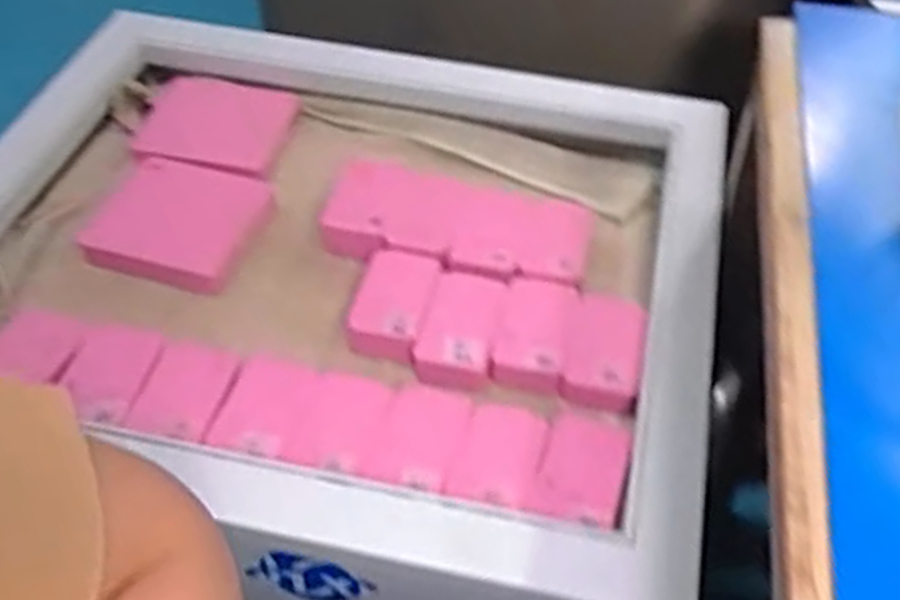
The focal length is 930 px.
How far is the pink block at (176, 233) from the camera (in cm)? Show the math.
Opposite edges: (79, 243), (270, 185)
Physical size: about 14.1 cm
Apparent size = sqrt((270 - 79)^2 + (243 - 185)^2) = 200 px
Depth = focal length * physical size / apparent size = 930 * 14.1 / 200 = 65.6 cm
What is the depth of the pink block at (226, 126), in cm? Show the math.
Opposite edges: (147, 110), (288, 137)
Physical size: about 11.2 cm
Apparent size = sqrt((288 - 147)^2 + (137 - 110)^2) = 144 px
Depth = focal length * physical size / apparent size = 930 * 11.2 / 144 = 72.3 cm
